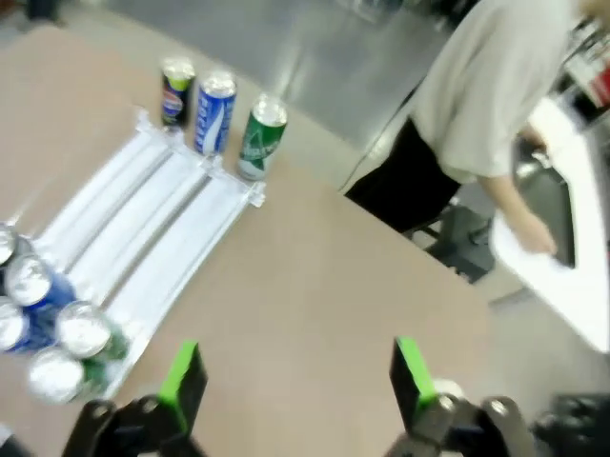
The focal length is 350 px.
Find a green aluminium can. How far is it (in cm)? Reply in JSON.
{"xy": [265, 128], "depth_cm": 42.1}
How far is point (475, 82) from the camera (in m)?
0.56
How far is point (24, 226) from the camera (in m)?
0.38
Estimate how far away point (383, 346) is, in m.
0.49
